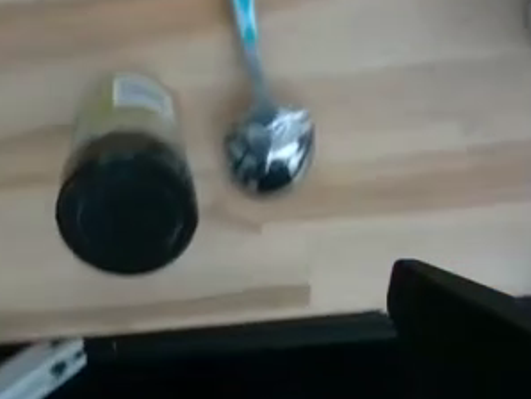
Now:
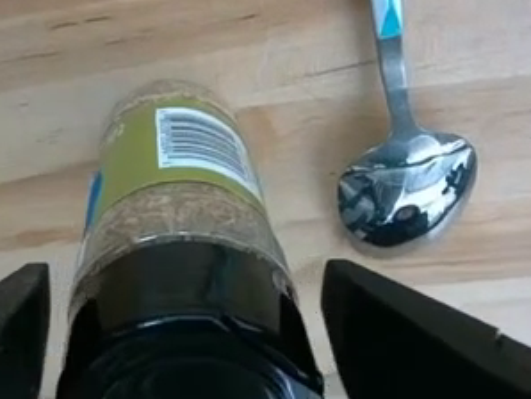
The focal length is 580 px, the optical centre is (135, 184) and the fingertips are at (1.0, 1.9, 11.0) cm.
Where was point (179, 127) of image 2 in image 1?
[127, 85]
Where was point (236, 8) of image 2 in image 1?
[154, 23]
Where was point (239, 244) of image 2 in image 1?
[160, 138]
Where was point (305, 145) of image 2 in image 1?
[204, 117]
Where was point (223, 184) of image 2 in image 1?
[153, 111]
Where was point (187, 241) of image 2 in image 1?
[131, 132]
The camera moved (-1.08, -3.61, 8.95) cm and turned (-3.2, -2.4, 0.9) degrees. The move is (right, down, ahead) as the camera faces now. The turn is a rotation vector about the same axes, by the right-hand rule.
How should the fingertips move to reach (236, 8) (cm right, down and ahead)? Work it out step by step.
Match in image 1: (154, 23)
Lens distortion: small
With the camera's turn undone = (154, 23) rotated by (3.2, 2.4, -0.9) degrees = (176, -13)
Disparity in x = 176 - 236 = -60 px
Pixels from centre = 176 - 135 = 41 px
Depth = (focal length × move right - pixels from centre × move ahead) / disparity = (580 × (-1.08) - 41 × 8.95) / (-60) = (-626.4 - 366.95) / (-60) = -993.35 / (-60) = 16.6 cm
Right of the camera = (x - centre x) × depth / focal length = (236 - 135) × 16.6 / 580 = 2.9 cm
Down from the camera = (y - centre y) × depth / focal length = (8 - 184) × 16.6 / 580 = -5.0 cm
From the fingertips = (right, down, depth) - fingertips = (2.9, -5.0, 16.6) - (1.0, 1.9, 11.0) = (1.9, -6.9, 5.6) cm
Between the fingers? no
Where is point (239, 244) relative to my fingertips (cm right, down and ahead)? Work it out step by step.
Match in image 1: (160, 138)
Lens distortion: small
With the camera's turn undone = (160, 138) rotated by (3.2, 2.4, -0.9) degrees = (184, 104)
Disparity in y = 104 - 244 = -140 px
Pixels from centre = 104 - 184 = -80 px
Depth = (focal length × move down - pixels from centre × move ahead) / disparity = (580 × (-3.61) - (-80) × 8.95) / (-140) = (-2093.8 - (-716)) / (-140) = -1377.8 / (-140) = 9.8 cm
Right of the camera = (x - centre x) × depth / focal length = (239 - 135) × 9.8 / 580 = 1.8 cm
Down from the camera = (y - centre y) × depth / focal length = (244 - 184) × 9.8 / 580 = 1.0 cm
From the fingertips = (right, down, depth) - fingertips = (1.8, 1.0, 9.8) - (1.0, 1.9, 11.0) = (0.8, -0.9, -1.2) cm
Between the fingers? maybe
